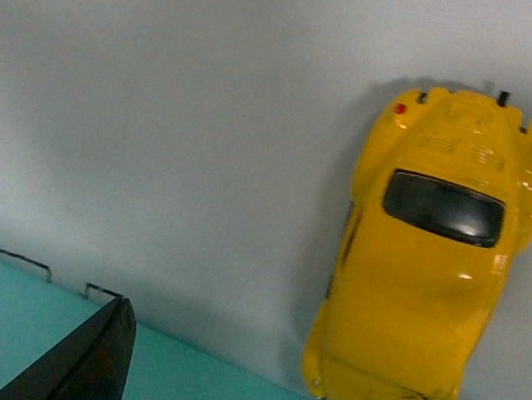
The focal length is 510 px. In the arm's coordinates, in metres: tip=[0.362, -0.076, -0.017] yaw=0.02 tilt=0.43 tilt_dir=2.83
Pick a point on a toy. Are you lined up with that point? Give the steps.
Toy: pixel (433, 256)
Going straight down, the gripper lands at: (353, 262)
Offset right in the image ≈ 0.017 m
Offset up in the image ≈ 0.005 m
Image right, in the arm's axes = (cos(yaw), sin(yaw)) = (cos(0.02), sin(0.02)) = (1.000, 0.020)
Image up, in the arm's axes = (-sin(yaw), cos(yaw)) = (-0.020, 1.000)
Move = offset right × image right + offset up × image up = 0.017 × (1.000, 0.020) + 0.005 × (-0.020, 1.000) = (0.017, 0.005) m
New position = tip + move = (0.362, -0.076) + (0.017, 0.005) = (0.379, -0.071) m
Distance to move = √(0.017² + 0.005²) = 0.018 m
Lined up (within 0.02 m)? 0.018 < 0.02, so yes
